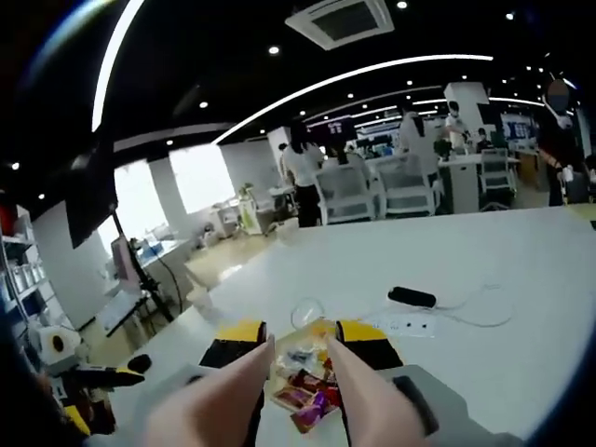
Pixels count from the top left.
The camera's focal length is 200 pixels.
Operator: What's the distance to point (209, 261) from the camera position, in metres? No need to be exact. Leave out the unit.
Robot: 3.33
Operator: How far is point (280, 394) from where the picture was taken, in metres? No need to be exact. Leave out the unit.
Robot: 0.24
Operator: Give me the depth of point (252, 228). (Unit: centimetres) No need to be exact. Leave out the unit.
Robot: 394
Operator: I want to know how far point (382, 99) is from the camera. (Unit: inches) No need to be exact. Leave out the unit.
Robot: 171
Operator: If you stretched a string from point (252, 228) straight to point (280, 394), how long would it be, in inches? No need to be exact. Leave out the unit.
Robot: 151
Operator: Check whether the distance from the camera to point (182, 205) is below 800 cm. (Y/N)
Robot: Y
